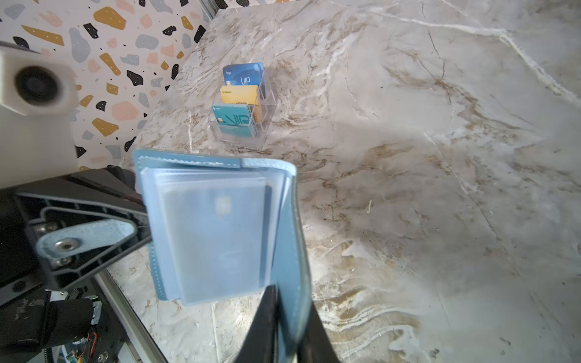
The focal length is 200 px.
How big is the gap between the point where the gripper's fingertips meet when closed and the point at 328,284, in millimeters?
177

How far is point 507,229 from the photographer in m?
0.205

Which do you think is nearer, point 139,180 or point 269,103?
point 139,180

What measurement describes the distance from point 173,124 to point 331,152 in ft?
1.369

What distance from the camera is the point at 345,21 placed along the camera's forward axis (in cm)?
40.2

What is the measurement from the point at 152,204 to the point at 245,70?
319mm

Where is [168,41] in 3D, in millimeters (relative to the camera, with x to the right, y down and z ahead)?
(-355, -390, 614)

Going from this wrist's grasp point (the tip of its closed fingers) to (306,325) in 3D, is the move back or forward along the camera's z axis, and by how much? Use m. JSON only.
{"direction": "back", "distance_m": 0.027}

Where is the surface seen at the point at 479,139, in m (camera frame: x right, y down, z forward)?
(0.230, -0.045, 0.242)

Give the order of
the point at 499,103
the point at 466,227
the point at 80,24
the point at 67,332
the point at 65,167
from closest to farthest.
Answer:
the point at 65,167, the point at 466,227, the point at 499,103, the point at 67,332, the point at 80,24

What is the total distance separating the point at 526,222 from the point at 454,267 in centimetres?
7.9

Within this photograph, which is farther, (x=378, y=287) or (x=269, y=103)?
(x=269, y=103)

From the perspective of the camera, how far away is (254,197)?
0.356 feet

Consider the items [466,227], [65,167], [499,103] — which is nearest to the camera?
[65,167]

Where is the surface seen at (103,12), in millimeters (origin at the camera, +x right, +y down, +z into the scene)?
(-442, -379, 492)

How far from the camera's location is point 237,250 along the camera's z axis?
0.390ft

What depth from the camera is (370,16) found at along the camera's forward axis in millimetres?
380

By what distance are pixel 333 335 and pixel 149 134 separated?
1.937 ft

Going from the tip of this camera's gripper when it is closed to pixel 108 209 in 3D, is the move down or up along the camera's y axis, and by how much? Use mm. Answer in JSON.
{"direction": "up", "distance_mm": 34}

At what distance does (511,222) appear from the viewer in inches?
8.08

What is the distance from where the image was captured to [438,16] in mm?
324

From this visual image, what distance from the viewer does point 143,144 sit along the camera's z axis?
1.756 feet

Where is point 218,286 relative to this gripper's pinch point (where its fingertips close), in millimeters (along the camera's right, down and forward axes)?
(-43, 11, 32)

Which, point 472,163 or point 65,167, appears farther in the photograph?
point 472,163

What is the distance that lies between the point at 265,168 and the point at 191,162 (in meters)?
0.038

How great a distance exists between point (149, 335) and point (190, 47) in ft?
2.392

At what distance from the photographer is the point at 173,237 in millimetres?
116
